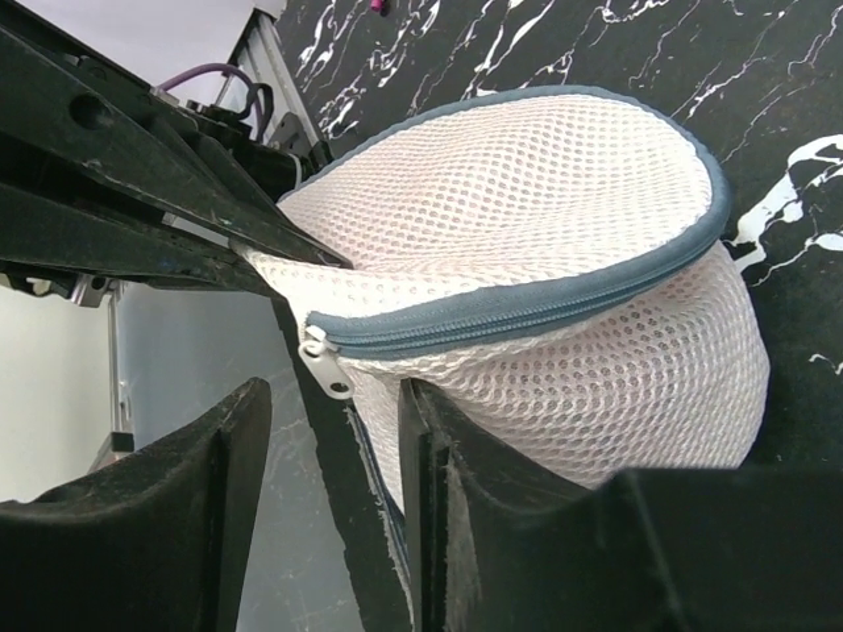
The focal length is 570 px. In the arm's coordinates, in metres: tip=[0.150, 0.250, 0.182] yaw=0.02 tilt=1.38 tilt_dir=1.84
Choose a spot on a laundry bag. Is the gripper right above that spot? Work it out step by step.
Laundry bag: pixel (539, 290)
Going straight down, the gripper lands at: (332, 387)
Gap right in the image ≈ 0.052 m
Gap up in the image ≈ 0.015 m
Image right, in the arm's axes = (cos(yaw), sin(yaw)) = (cos(0.02), sin(0.02)) = (1.000, 0.020)
Image up, in the arm's axes = (-sin(yaw), cos(yaw)) = (-0.020, 1.000)
Move = gap right · image right + gap up · image up = 0.052 · (1.000, 0.020) + 0.015 · (-0.020, 1.000) = (0.052, 0.016) m
Target = tip + move = (0.150, 0.250) + (0.052, 0.016) = (0.202, 0.266) m
Length of the move = √(0.052² + 0.016²) = 0.054 m
Lined up (within 0.02 m)? 0.054 ≥ 0.02, so no
